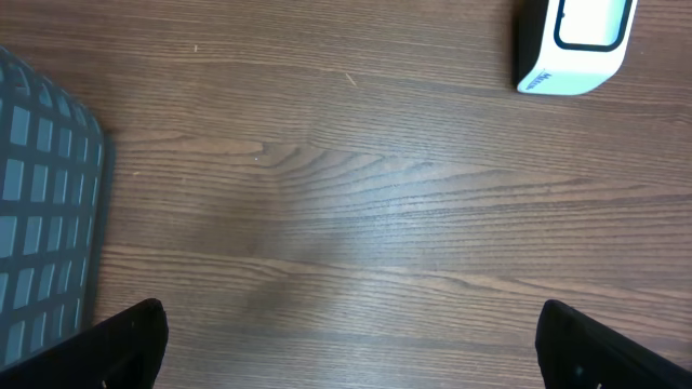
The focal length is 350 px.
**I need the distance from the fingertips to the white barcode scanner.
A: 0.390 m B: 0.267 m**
A

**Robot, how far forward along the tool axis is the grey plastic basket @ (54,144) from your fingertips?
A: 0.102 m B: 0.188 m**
B

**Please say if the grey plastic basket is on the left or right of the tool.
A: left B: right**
A

